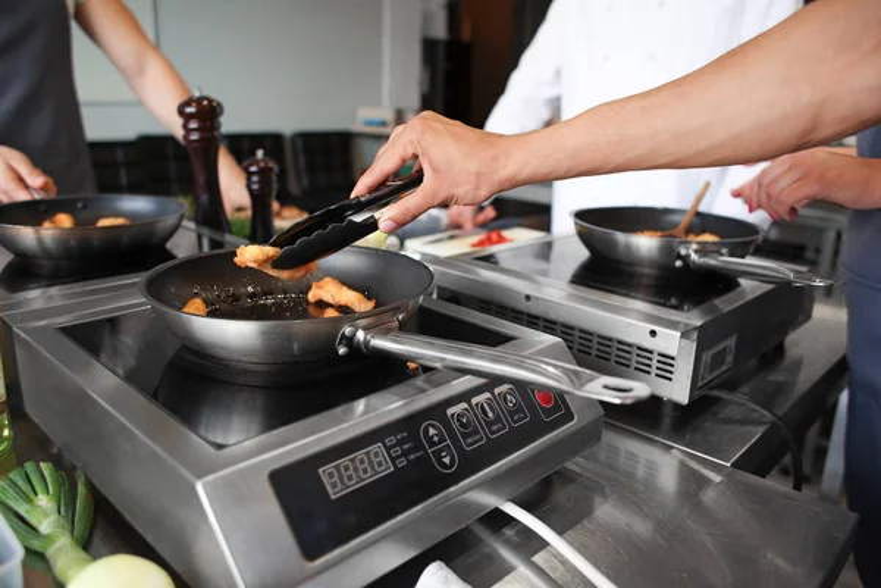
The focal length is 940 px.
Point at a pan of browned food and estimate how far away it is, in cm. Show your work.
Position in the image: (338, 321)
Edges: (140, 285), (646, 387)
Span in the image = √((646 - 140)² + (387 - 285)²) = 516 px
Physical span ≈ 42.9 cm
Distance = focal length × physical span / span in the image = 940 × 42.9 / 516 = 78.2 cm
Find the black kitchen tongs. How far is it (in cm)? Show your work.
Position in the image: (338, 224)
Edges: (272, 262), (422, 177)
Span in the image = √((422 - 272)² + (262 - 177)²) = 172 px
Physical span ≈ 15.3 cm
Distance = focal length × physical span / span in the image = 940 × 15.3 / 172 = 83.6 cm
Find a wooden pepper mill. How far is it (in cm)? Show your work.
Position in the image: (204, 165)
Edges: (198, 93), (213, 249)
Span in the image = √((213 - 198)² + (249 - 93)²) = 157 px
Physical span ≈ 20.1 cm
Distance = focal length × physical span / span in the image = 940 × 20.1 / 157 = 120.3 cm
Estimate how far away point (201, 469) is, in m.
0.643
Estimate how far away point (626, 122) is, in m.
0.802
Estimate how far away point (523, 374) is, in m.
0.673
